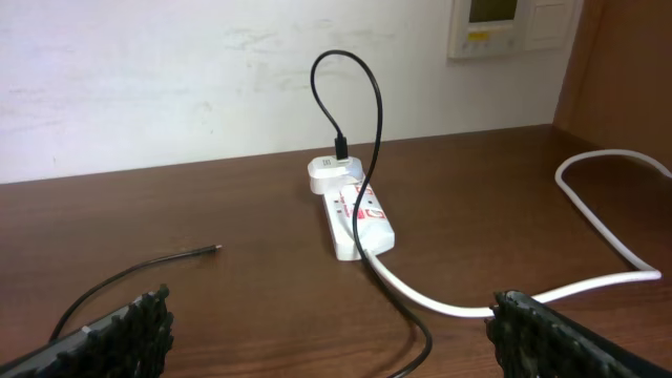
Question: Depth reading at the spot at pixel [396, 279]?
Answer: 306 millimeters

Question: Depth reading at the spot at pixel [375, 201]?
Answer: 418 millimeters

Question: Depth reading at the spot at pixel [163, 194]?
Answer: 507 millimeters

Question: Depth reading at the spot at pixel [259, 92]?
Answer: 567 millimeters

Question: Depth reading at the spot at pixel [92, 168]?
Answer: 584 millimeters

